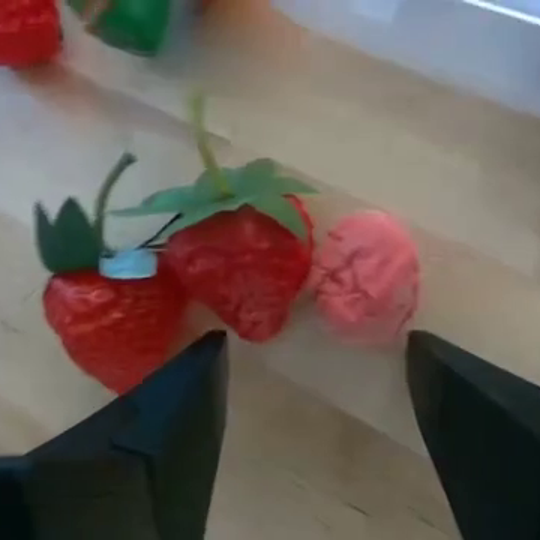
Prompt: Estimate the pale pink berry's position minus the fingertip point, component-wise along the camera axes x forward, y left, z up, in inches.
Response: [-0.3, -0.3, 0.7]

